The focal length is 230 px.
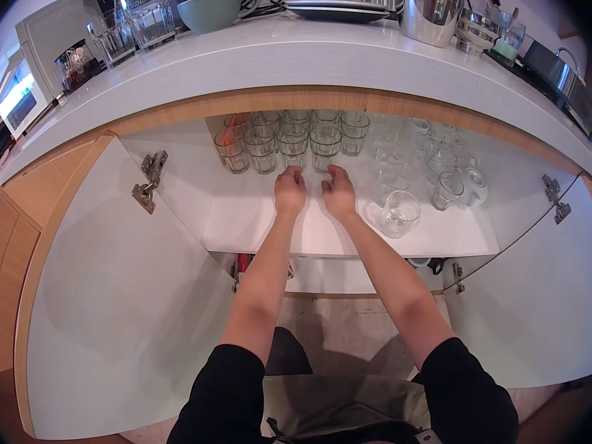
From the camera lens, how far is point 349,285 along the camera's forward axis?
0.847 metres

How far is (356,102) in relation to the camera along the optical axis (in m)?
0.196

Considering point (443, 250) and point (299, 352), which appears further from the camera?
point (299, 352)

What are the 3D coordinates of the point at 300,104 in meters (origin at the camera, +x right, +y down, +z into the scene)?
(0.006, -0.116, 0.204)

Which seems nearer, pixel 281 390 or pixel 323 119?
pixel 281 390

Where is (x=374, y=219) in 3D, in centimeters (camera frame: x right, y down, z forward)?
(20.1, -0.7, 55.8)

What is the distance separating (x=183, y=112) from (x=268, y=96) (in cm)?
9.9

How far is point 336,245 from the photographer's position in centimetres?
53.4

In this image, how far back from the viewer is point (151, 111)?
0.653 feet

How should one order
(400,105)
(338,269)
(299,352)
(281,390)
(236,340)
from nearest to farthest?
1. (400,105)
2. (236,340)
3. (281,390)
4. (299,352)
5. (338,269)

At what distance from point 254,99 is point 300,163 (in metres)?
0.433

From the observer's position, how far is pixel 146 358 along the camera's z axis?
0.277m

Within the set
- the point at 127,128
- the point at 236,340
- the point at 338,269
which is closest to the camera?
the point at 127,128

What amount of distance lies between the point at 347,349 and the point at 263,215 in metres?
0.640

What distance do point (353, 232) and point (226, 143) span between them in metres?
0.437

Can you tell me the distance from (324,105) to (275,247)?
300 millimetres

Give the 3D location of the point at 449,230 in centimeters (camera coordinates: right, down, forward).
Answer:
(42.6, 2.2, 52.8)

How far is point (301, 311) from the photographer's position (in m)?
0.887

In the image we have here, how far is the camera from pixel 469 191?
53.4 cm

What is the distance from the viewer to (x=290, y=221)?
50.6cm

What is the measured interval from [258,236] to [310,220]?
0.447ft

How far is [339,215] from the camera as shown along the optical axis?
1.656 ft
